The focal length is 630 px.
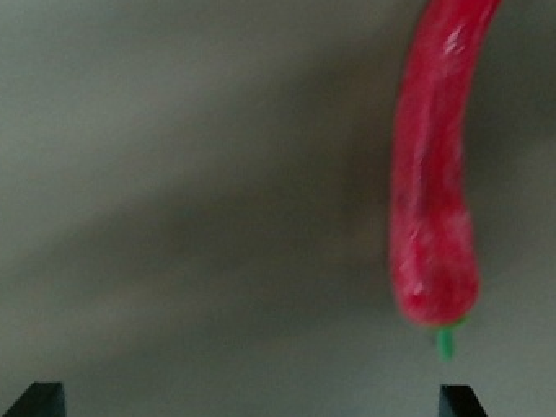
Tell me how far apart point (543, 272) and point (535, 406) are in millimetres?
71

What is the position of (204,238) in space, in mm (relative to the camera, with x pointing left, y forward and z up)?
(27, 236, -11)

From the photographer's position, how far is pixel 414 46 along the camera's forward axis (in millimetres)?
205

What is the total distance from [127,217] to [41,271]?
39mm

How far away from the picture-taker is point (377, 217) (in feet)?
0.78

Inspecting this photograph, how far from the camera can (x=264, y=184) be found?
228 millimetres

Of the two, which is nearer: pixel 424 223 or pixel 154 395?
pixel 424 223

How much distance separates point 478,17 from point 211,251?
0.12 m

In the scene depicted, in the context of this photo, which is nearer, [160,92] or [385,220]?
[160,92]

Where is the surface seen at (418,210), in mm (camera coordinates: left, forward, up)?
(-49, 220, -1)

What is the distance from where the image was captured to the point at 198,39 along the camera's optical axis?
0.20 m

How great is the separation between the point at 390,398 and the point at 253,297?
81 mm

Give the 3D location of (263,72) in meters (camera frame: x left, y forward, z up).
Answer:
(0.005, 0.209, 0.046)

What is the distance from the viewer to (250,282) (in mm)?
246

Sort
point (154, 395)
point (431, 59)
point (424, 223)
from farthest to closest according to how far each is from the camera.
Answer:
1. point (154, 395)
2. point (424, 223)
3. point (431, 59)

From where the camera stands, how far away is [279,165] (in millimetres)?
225

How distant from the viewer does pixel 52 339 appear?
251 mm

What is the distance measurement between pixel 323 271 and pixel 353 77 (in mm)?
77

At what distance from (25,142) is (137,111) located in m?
0.04

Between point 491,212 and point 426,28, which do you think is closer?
point 426,28

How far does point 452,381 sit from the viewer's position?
0.910ft

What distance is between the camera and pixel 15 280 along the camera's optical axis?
0.782 ft

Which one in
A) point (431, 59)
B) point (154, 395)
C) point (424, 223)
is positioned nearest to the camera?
point (431, 59)
